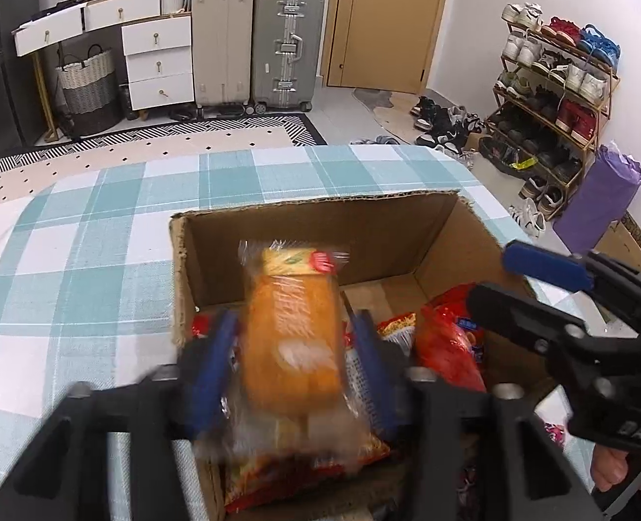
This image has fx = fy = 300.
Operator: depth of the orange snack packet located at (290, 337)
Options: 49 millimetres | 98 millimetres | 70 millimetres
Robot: 98 millimetres
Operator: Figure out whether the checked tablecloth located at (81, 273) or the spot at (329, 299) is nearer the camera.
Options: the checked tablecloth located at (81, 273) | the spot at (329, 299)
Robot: the spot at (329, 299)
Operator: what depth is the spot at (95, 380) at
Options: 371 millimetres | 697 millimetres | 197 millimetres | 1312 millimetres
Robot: 197 millimetres
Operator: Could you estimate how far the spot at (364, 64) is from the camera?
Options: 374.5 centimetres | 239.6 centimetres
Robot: 239.6 centimetres
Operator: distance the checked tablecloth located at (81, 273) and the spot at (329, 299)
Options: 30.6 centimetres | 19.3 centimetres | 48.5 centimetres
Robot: 30.6 centimetres
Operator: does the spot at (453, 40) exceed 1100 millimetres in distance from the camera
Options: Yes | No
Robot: Yes
